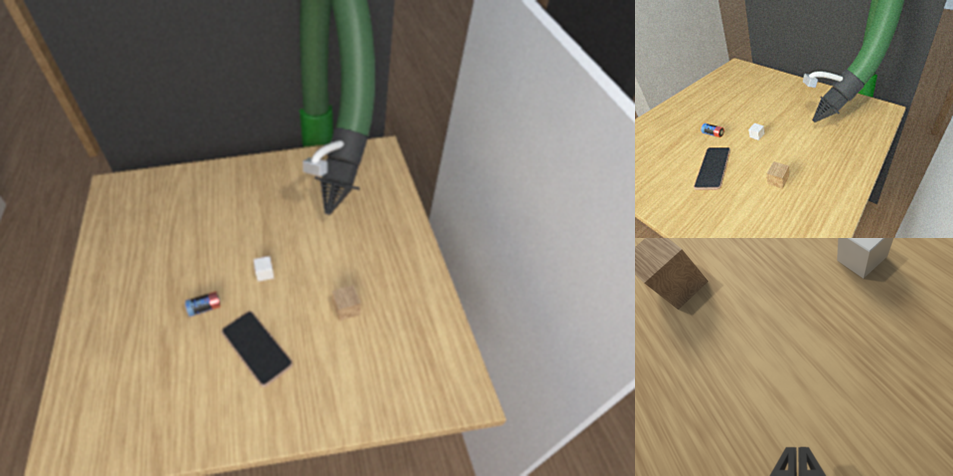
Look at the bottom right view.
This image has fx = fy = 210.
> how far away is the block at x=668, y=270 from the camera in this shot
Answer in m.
0.183 m
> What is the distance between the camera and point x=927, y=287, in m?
0.180 m
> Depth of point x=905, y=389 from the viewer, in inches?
6.2 in
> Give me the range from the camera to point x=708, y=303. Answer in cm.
21.1 cm
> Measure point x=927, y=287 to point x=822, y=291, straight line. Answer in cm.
8.9 cm
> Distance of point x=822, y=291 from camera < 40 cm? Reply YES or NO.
YES
